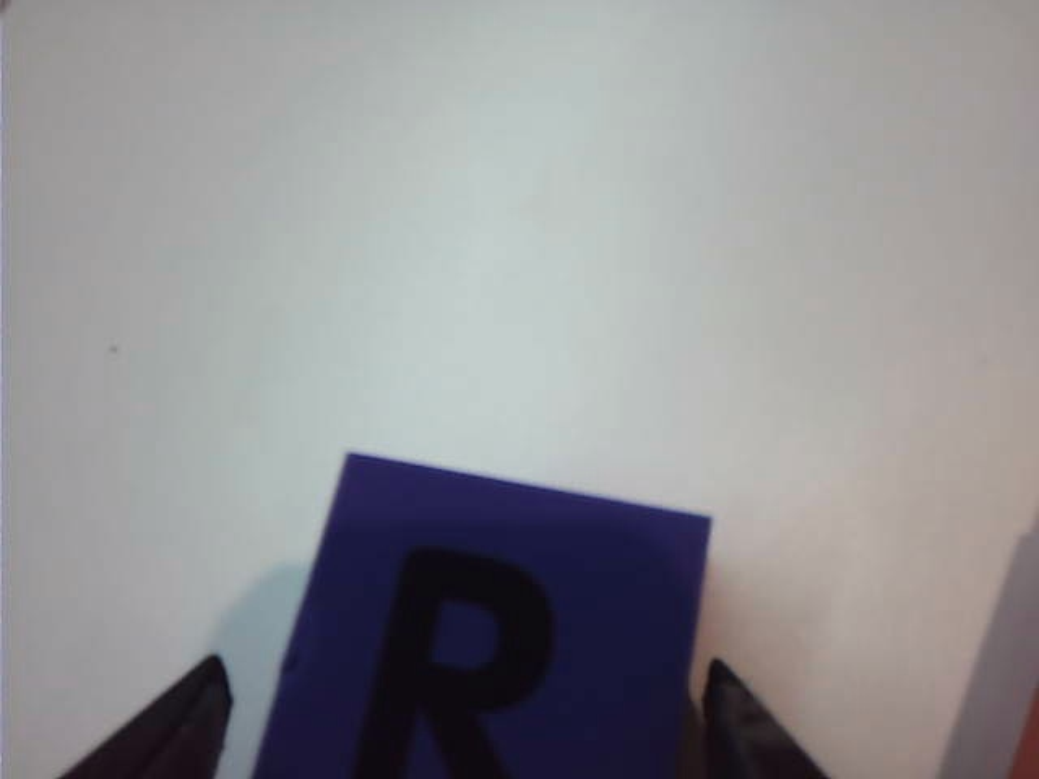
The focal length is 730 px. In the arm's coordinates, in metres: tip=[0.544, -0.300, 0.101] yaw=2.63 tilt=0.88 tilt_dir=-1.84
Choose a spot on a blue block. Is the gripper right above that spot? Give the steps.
Blue block: pixel (495, 628)
Going straight down, the gripper lands at: (461, 686)
Error right in the image ≈ 0.005 m
Error up in the image ≈ 0.007 m
Image right, in the arm's axes = (cos(yaw), sin(yaw)) = (cos(2.63), sin(2.63)) = (-0.872, 0.490)
Image up, in the arm's axes = (-sin(yaw), cos(yaw)) = (-0.490, -0.872)
Move = error right × image right + error up × image up = 0.005 × (-0.872, 0.490) + 0.007 × (-0.490, -0.872) = (-0.008, -0.004) m
New position = tip + move = (0.544, -0.300) + (-0.008, -0.004) = (0.536, -0.304) m
Length of the move = √((-0.008)² + (-0.004)²) = 0.009 m
Lined up (within 0.02 m)? 0.009 < 0.02, so yes
